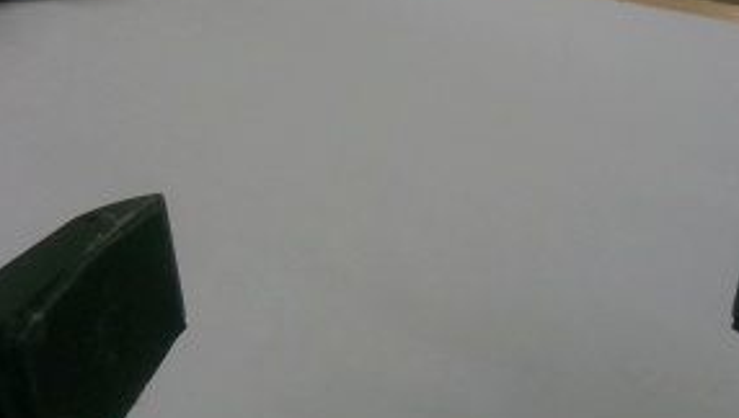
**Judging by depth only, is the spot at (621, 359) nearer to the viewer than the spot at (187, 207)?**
yes

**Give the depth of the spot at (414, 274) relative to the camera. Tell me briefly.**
The camera is separated from the spot at (414, 274) by 20.0 centimeters.

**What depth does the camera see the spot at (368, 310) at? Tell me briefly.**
The spot at (368, 310) sits 18.9 centimeters from the camera.

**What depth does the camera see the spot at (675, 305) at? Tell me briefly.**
In camera coordinates, the spot at (675, 305) has a depth of 18.0 centimeters.

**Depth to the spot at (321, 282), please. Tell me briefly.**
In this image, the depth of the spot at (321, 282) is roughly 20.0 centimeters.

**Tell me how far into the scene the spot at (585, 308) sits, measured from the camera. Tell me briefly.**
Seen from the camera, the spot at (585, 308) lies at a depth of 18.2 centimeters.

